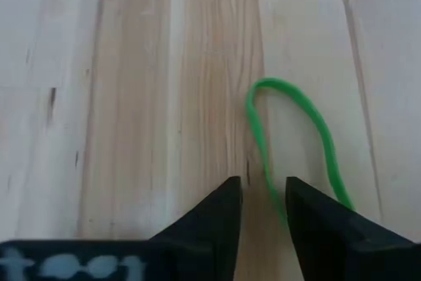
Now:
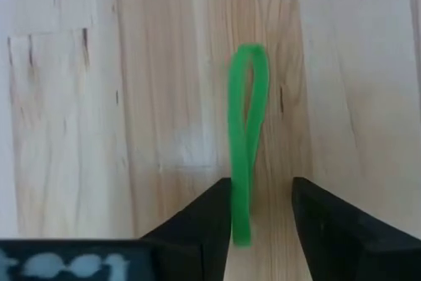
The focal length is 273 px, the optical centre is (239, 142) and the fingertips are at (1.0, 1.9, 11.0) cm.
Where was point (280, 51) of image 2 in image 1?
[247, 131]
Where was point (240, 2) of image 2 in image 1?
[213, 83]
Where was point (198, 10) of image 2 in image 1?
[172, 85]
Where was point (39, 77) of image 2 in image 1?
out of view
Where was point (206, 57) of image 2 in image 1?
[175, 128]
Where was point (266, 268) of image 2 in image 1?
out of view
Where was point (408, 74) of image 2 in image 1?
[363, 155]
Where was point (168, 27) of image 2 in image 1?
[141, 96]
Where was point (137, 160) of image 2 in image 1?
[87, 227]
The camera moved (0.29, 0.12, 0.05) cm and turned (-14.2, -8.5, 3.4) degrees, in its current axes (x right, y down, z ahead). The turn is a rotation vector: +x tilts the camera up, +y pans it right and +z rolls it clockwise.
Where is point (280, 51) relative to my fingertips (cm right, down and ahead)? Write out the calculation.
Same point in image 1: (247, 131)
Lens distortion: small
With the camera's turn undone = (247, 131) rotated by (14.2, 8.5, -3.4) degrees = (287, 59)
Disparity in y = 59 - 51 = 8 px, too small to triangulate
Depth by eye ~ 11.1 cm
Right of the camera = (x - centre x) * depth / focal length = (280 - 239) * 11.1 / 273 = 1.7 cm
Down from the camera = (y - centre y) * depth / focal length = (51 - 142) * 11.1 / 273 = -3.7 cm
Offset = (right, down, depth) - fingertips = (1.7, -3.7, 11.1) - (1.0, 1.9, 11.0) = (0.7, -5.6, 0.1) cm
Between the fingers? no
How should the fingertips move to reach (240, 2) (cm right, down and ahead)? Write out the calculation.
Same point in image 1: (213, 83)
Lens distortion: small
With the camera's turn undone = (213, 83) rotated by (14.2, 8.5, -3.4) degrees = (247, 7)
Disparity in x = 247 - 240 = 7 px, too small to triangulate
Depth by eye ~ 11.3 cm
Right of the camera = (x - centre x) * depth / focal length = (240 - 239) * 11.3 / 273 = 0.0 cm
Down from the camera = (y - centre y) * depth / focal length = (2 - 142) * 11.3 / 273 = -5.8 cm
Offset = (right, down, depth) - fingertips = (0.0, -5.8, 11.3) - (1.0, 1.9, 11.0) = (-1.0, -7.7, 0.3) cm
Between the fingers? no
